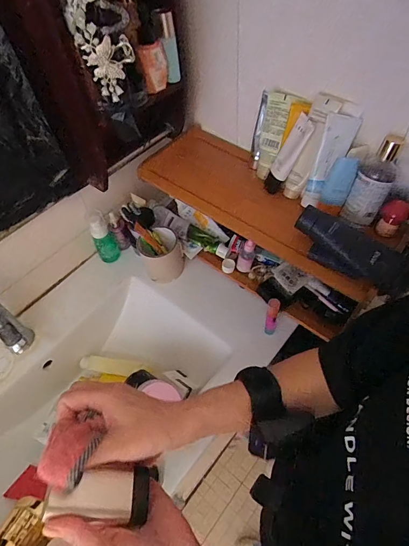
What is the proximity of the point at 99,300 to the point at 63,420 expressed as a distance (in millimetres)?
431

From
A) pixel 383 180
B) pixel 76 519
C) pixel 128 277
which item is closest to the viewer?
pixel 76 519

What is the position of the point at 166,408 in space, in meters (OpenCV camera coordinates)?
(-0.037, 0.131, 0.327)

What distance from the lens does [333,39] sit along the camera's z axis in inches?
20.27

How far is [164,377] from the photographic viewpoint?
64.6cm

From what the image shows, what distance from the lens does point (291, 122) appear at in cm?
56.2

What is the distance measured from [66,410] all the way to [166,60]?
54.4cm

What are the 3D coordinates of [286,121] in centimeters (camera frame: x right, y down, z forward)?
(14.0, -25.8, 57.7)

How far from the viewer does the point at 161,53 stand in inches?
21.61

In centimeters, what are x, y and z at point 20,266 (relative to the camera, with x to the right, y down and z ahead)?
(-36.2, -1.2, 66.4)

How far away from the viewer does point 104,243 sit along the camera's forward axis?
0.732 m

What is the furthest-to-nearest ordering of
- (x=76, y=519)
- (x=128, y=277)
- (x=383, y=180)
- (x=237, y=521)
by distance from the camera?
1. (x=237, y=521)
2. (x=128, y=277)
3. (x=383, y=180)
4. (x=76, y=519)

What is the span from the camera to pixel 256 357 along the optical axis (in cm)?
62.7

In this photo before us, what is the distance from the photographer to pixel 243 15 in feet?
1.768

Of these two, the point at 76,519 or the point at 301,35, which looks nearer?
the point at 76,519

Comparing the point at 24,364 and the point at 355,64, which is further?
the point at 24,364

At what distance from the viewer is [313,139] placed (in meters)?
0.537

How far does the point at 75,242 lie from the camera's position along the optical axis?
722mm

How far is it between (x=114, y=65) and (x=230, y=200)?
10.81 inches

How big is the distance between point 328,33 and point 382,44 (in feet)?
0.267

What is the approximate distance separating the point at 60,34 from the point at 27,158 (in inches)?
7.43

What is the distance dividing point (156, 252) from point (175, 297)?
10.3cm
